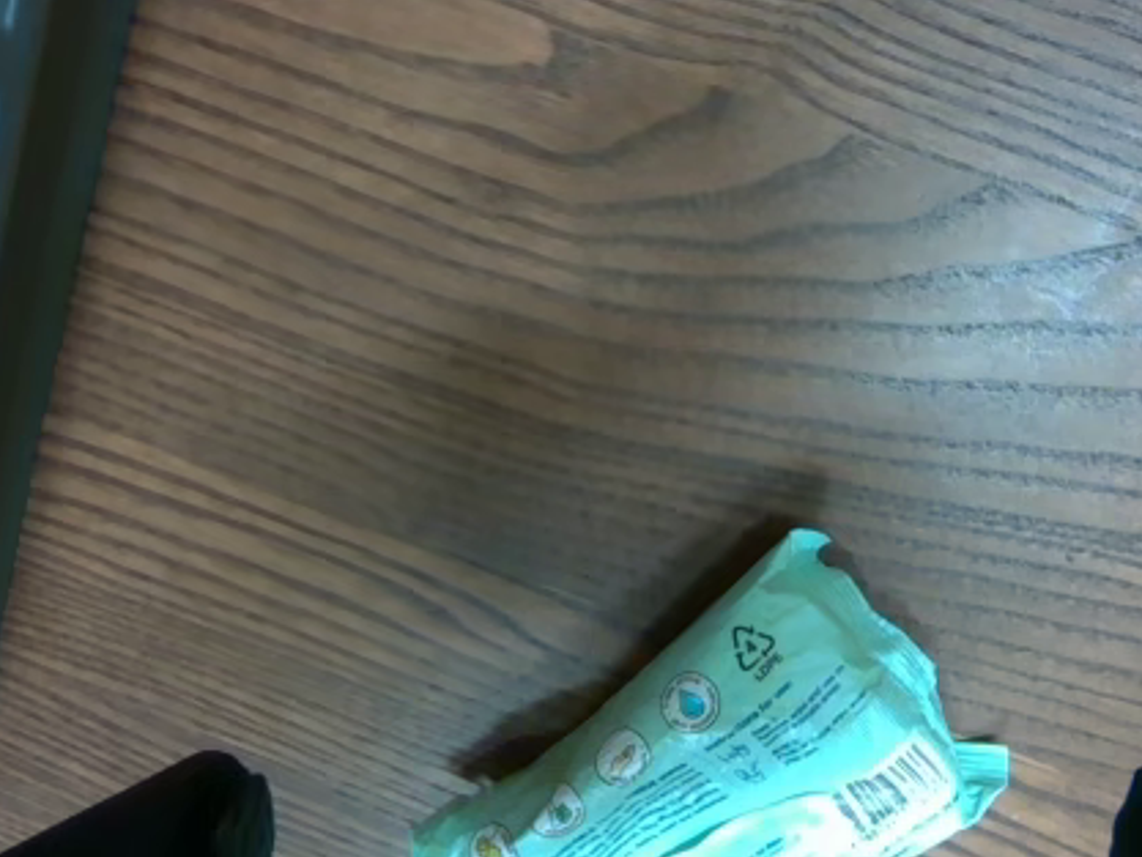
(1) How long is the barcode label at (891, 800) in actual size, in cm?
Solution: I'd say 2.4cm.
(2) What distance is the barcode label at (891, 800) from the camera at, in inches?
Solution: Roughly 7.8in.
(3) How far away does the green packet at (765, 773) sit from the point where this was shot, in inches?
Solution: 7.6in, roughly.
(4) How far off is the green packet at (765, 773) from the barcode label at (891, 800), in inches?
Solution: roughly 1.2in
